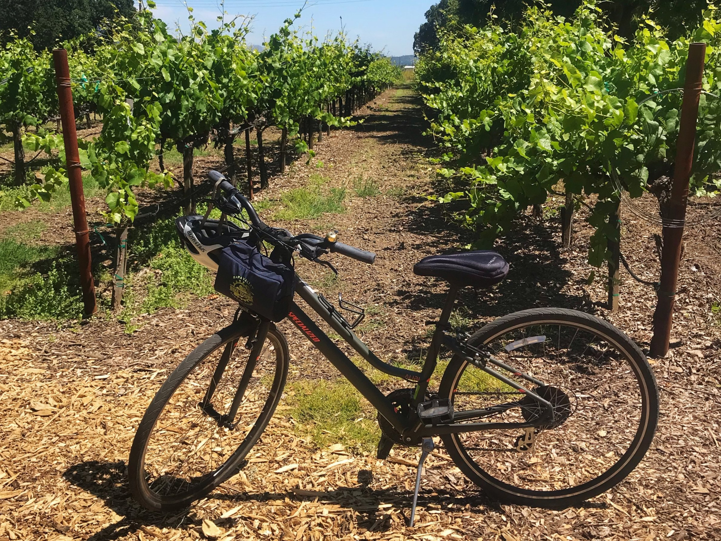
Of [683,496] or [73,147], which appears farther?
[73,147]

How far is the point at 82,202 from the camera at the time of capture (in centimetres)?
433

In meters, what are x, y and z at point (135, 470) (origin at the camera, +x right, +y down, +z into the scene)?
(-0.89, 0.79, 2.31)

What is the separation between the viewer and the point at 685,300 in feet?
14.9

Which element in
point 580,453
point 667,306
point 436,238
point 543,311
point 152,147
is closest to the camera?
point 543,311

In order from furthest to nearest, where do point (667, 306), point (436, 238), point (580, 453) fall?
point (436, 238)
point (667, 306)
point (580, 453)

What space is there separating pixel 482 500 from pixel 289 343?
2027mm

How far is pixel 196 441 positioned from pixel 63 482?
0.62 m

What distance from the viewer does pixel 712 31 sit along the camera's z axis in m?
3.61

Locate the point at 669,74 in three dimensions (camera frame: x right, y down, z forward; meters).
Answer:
(2.05, -1.30, 3.87)

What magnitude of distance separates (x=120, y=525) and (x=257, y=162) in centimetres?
1088

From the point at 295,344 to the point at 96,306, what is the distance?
5.55 ft

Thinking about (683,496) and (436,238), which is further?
(436,238)

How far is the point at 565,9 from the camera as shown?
738 inches

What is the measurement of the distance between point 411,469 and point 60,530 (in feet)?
5.17

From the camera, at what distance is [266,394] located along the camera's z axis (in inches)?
136

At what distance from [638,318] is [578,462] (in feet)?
6.53

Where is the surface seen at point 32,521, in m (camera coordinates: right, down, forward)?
(-1.40, 1.07, 2.49)

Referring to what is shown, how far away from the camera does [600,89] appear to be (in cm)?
376

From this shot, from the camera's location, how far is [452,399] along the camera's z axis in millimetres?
2563

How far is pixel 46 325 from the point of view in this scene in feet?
14.4

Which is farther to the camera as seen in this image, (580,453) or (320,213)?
(320,213)

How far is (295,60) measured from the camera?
10171 millimetres
